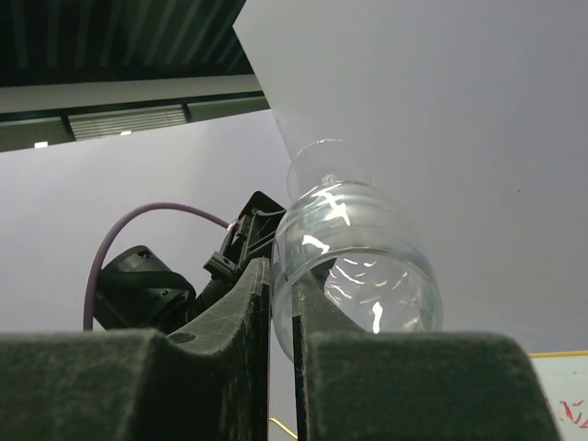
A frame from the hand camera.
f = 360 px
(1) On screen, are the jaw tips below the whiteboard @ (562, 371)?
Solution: no
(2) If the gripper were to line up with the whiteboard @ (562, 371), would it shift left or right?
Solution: right
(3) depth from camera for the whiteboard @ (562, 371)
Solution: 3.1 cm
